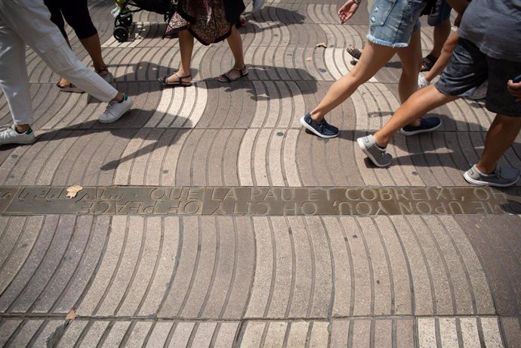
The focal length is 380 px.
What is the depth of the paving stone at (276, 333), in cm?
191.6
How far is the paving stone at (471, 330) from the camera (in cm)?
191.0
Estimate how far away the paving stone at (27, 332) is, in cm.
194.0
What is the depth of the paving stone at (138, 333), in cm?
192.4
